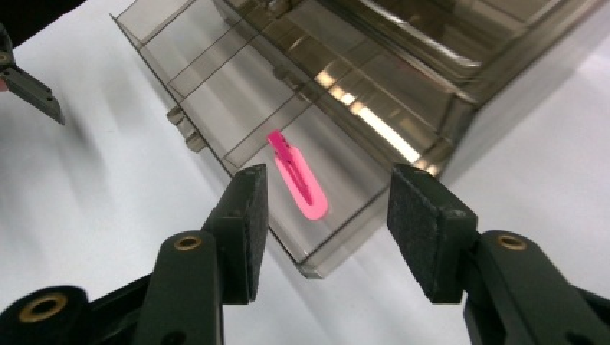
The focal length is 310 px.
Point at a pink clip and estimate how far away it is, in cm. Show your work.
Location: (308, 196)
Edge pixels: (273, 131), (320, 217)
Apparent span = √((320 − 273)² + (217 − 131)²) = 98 px
True span ≈ 5.3 cm
Depth = focal length × true span ÷ apparent span = 310 × 5.3 ÷ 98 = 16.8 cm
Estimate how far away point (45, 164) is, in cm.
25.8
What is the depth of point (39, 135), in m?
0.272
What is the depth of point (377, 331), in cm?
16.3
